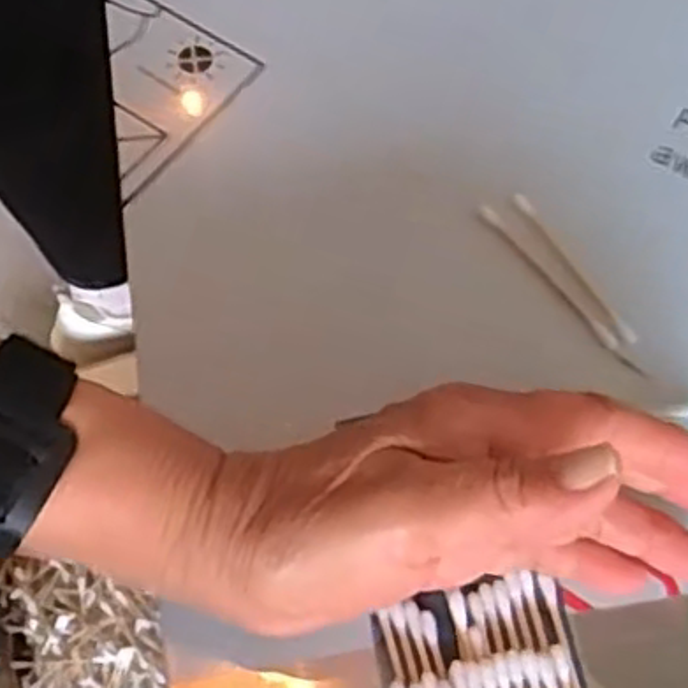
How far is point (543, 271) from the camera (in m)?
0.365
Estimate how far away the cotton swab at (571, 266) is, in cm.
36.7
